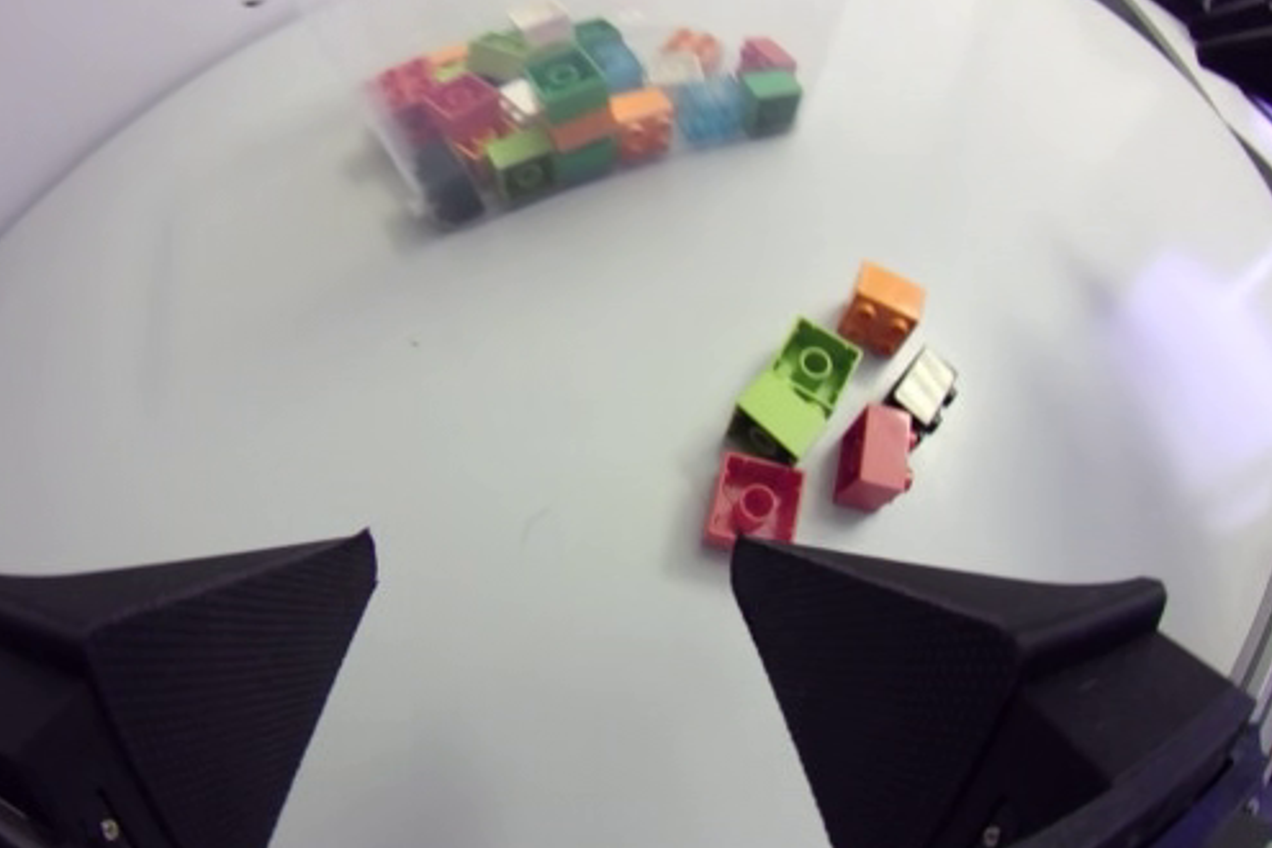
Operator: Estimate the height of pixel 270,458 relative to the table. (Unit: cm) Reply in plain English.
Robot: It's 0cm up.
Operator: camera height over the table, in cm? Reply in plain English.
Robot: It's 22cm up.
